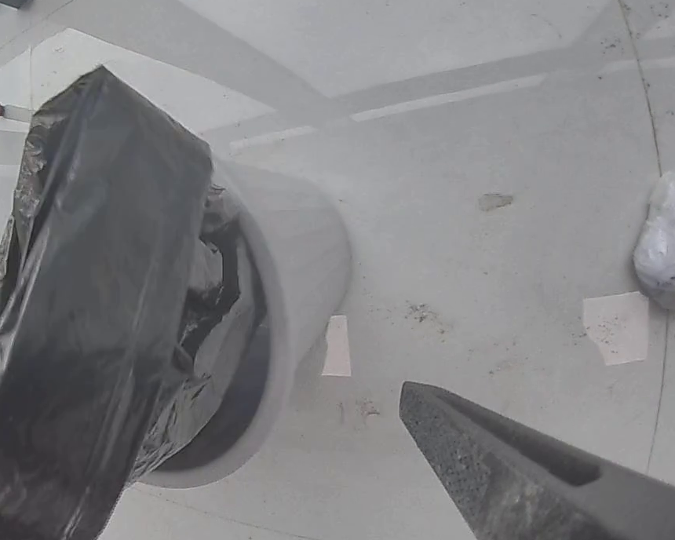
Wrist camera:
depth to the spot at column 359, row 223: 41.2 cm
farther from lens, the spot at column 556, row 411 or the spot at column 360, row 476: The spot at column 360, row 476
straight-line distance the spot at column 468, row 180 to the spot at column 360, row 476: 33.3 cm
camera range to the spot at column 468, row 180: 38.0 cm
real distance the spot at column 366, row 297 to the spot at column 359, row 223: 7.5 cm
